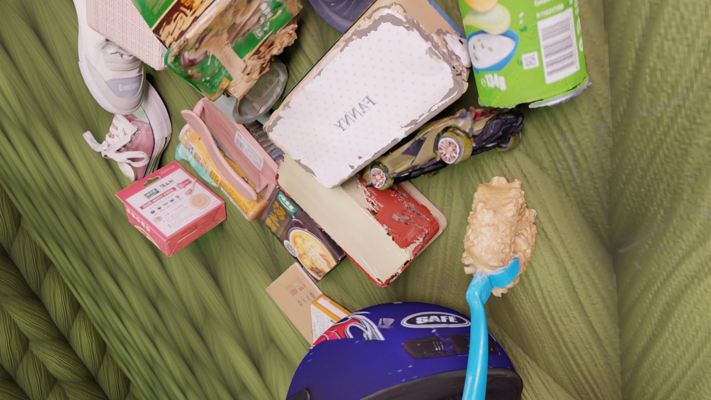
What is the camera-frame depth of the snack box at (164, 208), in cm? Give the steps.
Edges: (138, 230), (205, 184)
Actual span parallel to the image plane ≈ 12.8 cm
Span in the image = √((205 − 138)² + (230 − 184)²) = 81 px
Focal length ≈ 510 px
Distance = focal length × actual span ÷ span in the image = 510 × 12.8 ÷ 81 = 80.6 cm
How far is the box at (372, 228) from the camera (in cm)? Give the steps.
Edges: (284, 154), (401, 272)
Actual span parallel to the image plane ≈ 16.7 cm
Span in the image = √((401 − 284)² + (272 − 154)²) = 166 px
Distance = focal length × actual span ÷ span in the image = 510 × 16.7 ÷ 166 = 51.3 cm
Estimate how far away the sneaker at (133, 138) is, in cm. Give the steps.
Edges: (92, 148), (159, 95)
Actual span parallel to the image plane ≈ 13.6 cm
Span in the image = √((159 − 92)² + (148 − 95)²) = 85 px
Distance = focal length × actual span ÷ span in the image = 510 × 13.6 ÷ 85 = 81.6 cm
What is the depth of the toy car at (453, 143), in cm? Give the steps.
Edges: (366, 168), (523, 117)
Actual span parallel to the image plane ≈ 13.4 cm
Span in the image = √((523 − 366)² + (168 − 117)²) = 165 px
Distance = focal length × actual span ÷ span in the image = 510 × 13.4 ÷ 165 = 41.4 cm
